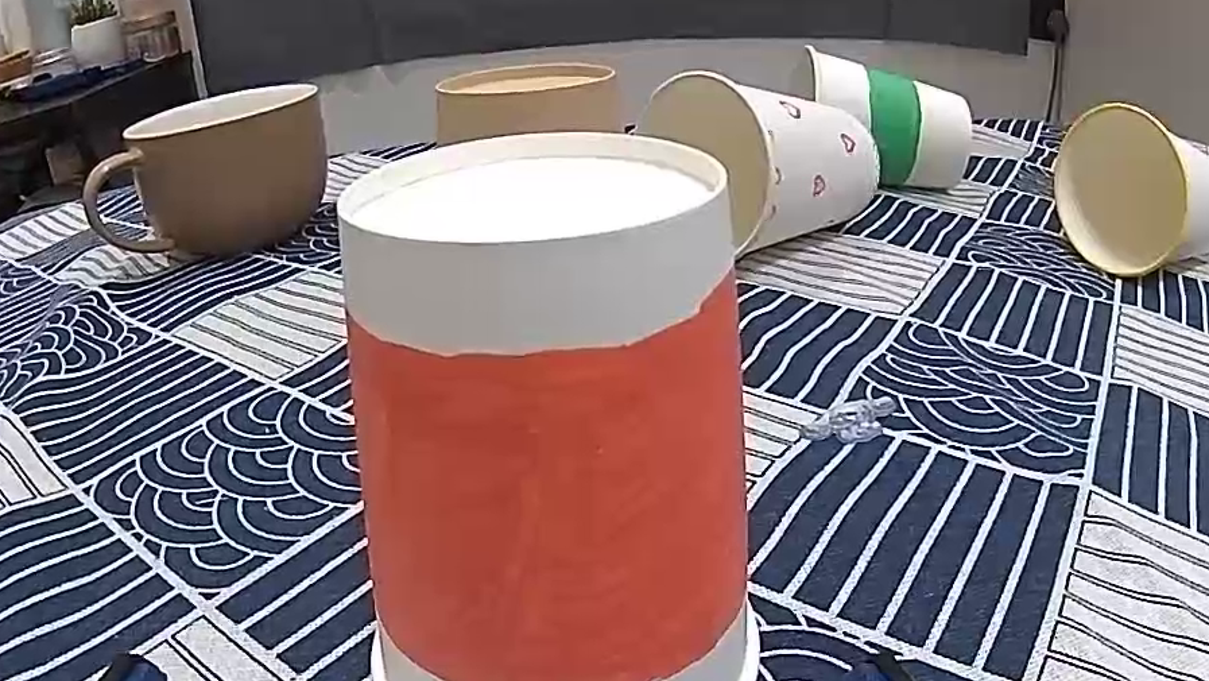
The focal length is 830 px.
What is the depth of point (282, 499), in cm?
20.8
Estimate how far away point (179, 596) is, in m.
0.18
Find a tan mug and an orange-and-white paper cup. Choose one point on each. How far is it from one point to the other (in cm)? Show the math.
Tan mug: at (229, 174), depth: about 34.9 cm
Orange-and-white paper cup: at (543, 345), depth: about 9.4 cm
Gap in the image plane: about 16.5 cm
Depth gap = 34.9 - 9.4 = 25.5 cm
Total distance = sqrt(gap in the image plane^2 + depth gap^2) = sqrt(16.5^2 + 25.5^2) = 30.4 cm
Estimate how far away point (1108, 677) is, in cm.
12.7
